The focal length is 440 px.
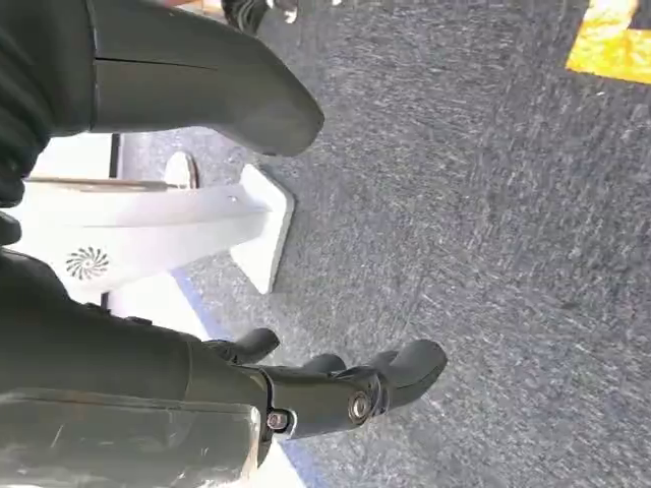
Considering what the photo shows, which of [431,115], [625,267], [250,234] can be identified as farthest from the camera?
[250,234]

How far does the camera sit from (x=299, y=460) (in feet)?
3.90

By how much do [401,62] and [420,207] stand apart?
0.30 metres

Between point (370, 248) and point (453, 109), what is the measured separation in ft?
1.09

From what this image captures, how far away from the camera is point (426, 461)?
0.85 metres

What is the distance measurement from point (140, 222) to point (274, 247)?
34.9 centimetres

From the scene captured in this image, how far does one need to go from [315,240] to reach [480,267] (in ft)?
1.52

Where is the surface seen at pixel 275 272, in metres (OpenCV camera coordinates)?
(-0.143, 0.082, 1.254)

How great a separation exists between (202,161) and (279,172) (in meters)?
0.56

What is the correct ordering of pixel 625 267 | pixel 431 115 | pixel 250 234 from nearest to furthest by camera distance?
pixel 625 267
pixel 431 115
pixel 250 234

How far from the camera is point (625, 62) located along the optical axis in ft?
1.90

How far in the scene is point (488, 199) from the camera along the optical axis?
0.74 m

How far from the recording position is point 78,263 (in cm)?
99.2

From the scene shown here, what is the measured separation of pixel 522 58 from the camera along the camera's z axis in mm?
686

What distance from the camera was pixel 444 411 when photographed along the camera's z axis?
2.686 feet

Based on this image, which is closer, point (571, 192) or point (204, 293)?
point (571, 192)

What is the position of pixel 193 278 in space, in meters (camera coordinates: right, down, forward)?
(-0.514, 0.133, 1.712)

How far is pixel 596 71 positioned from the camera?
0.60 m

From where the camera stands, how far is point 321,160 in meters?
1.08

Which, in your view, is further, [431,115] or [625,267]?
[431,115]

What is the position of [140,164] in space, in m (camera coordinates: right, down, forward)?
(-0.974, -0.422, 2.314)

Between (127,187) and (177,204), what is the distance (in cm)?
63.3
